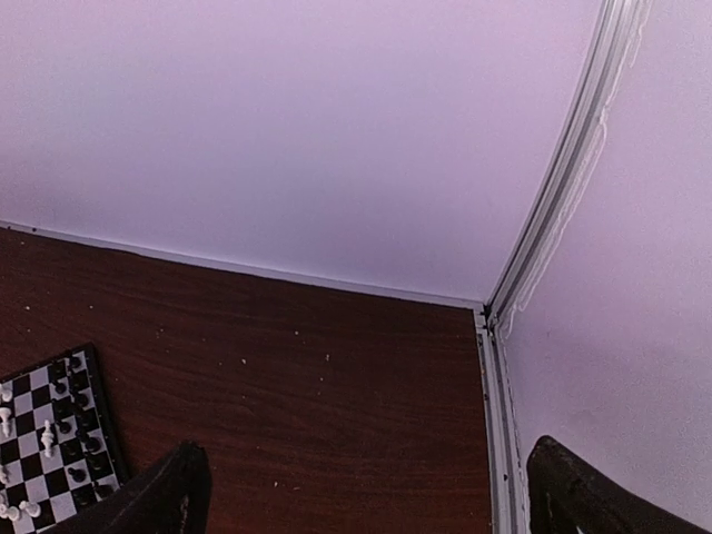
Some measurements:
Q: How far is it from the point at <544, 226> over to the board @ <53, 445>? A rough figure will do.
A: Approximately 71 centimeters.
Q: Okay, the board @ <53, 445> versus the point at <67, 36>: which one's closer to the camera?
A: Looks like the board @ <53, 445>.
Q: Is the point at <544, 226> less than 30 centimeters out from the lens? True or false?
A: False.
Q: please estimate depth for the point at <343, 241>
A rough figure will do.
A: Estimated at 57 centimeters.
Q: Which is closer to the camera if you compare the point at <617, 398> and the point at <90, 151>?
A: It's the point at <617, 398>.
